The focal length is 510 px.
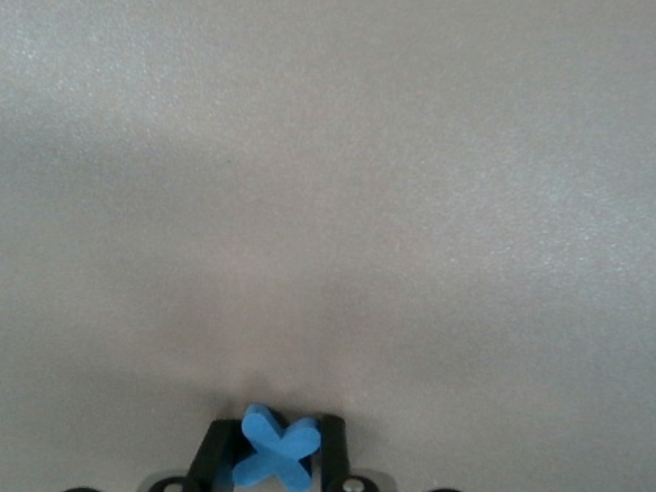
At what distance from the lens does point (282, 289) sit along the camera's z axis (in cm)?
14.7

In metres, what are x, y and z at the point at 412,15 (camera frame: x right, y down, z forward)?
(0.023, -0.063, 0.142)

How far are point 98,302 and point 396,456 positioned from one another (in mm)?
101

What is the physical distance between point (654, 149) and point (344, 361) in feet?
0.349

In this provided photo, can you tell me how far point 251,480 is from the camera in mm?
144

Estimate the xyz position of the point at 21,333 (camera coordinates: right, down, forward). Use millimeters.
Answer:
(-91, 26, 145)

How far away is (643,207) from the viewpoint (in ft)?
0.487

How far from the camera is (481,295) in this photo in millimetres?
149

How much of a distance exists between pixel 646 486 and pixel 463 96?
13.1 centimetres

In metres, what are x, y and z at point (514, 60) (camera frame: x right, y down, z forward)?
(0.051, -0.051, 0.144)

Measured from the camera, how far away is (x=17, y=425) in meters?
0.147

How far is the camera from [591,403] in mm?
153

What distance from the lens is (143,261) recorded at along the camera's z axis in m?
0.145

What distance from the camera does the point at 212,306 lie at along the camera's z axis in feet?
0.480

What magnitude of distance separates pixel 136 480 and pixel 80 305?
57 mm

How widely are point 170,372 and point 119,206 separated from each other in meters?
0.051

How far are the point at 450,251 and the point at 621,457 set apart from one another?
84mm

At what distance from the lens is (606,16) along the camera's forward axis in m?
0.144
